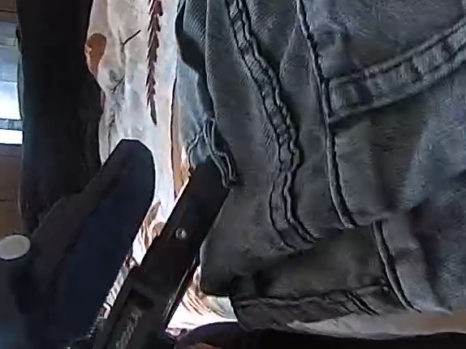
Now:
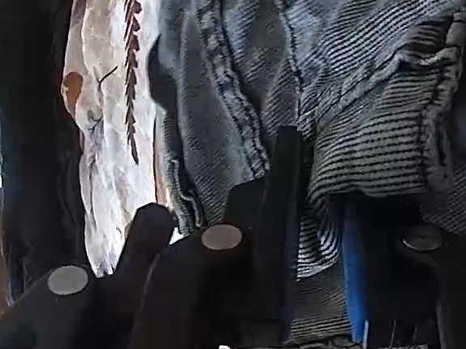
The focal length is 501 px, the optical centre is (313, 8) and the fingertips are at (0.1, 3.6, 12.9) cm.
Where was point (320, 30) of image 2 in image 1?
out of view
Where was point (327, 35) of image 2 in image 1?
[341, 2]
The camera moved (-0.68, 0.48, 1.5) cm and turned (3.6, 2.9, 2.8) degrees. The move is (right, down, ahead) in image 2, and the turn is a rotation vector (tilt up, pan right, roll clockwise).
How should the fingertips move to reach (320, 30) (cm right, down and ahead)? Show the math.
Match in image 1: out of view, so can't triangulate
Depth by eye ≈ 13.8 cm
Right of the camera = (x - centre x) × depth / focal length = (320 - 313) × 13.8 / 501 = 0.2 cm
Down from the camera = (y - centre y) × depth / focal length = (30 - 8) × 13.8 / 501 = 0.6 cm
From the fingertips = (right, down, depth) - fingertips = (0.2, 0.6, 13.8) - (0.1, 3.6, 12.9) = (0.1, -3.0, 0.9) cm
Would the fingertips close on that exact spot? no
